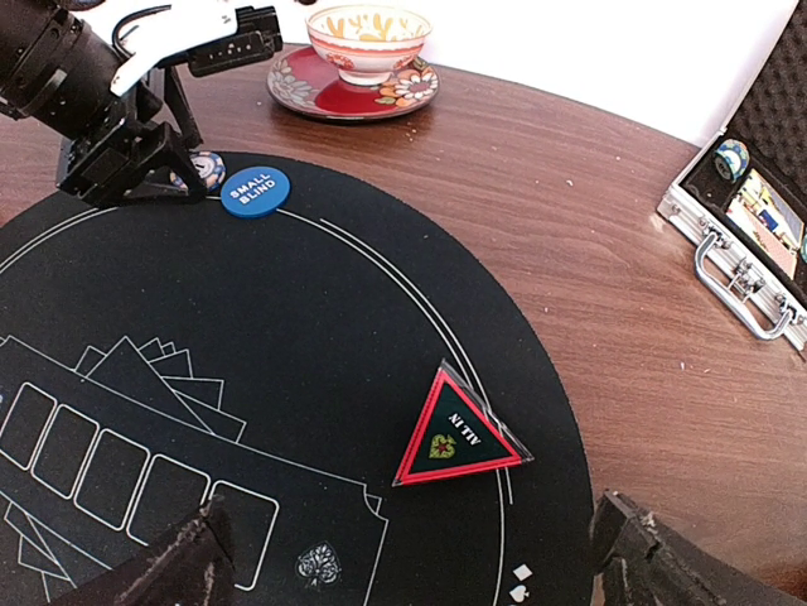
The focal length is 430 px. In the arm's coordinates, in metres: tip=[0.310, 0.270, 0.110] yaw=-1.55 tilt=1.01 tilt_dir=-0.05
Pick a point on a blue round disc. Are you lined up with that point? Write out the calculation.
Blue round disc: at (256, 190)
Going straight down, the gripper lands at: (394, 542)
Error right in the image ≈ -0.098 m
Error up in the image ≈ 0.210 m
Image right, in the arm's axes = (cos(yaw), sin(yaw)) = (cos(-1.55), sin(-1.55)) = (0.021, -1.000)
Image up, in the arm's axes = (-sin(yaw), cos(yaw)) = (1.000, 0.021)
Move = error right × image right + error up × image up = -0.098 × (0.021, -1.000) + 0.210 × (1.000, 0.021) = (0.208, 0.102) m
Goal = tip + move = (0.310, 0.270) + (0.208, 0.102) = (0.518, 0.372) m
Length of the move = √(0.208² + 0.102²) = 0.232 m
Lined up (within 0.02 m)? 0.232 ≥ 0.02, so no
